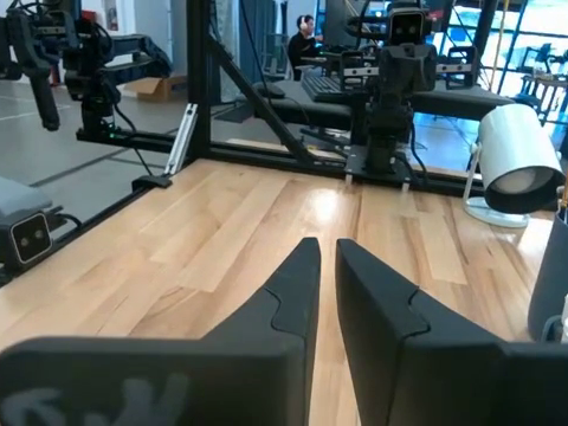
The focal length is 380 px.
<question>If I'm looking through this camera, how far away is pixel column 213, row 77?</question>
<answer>73.1 centimeters</answer>
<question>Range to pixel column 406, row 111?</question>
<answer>67.3 centimeters</answer>
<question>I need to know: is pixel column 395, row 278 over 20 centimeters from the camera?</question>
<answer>Nope</answer>
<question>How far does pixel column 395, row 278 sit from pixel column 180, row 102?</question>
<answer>498.9 centimeters</answer>
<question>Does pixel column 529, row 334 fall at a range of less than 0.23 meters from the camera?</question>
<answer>Nope</answer>
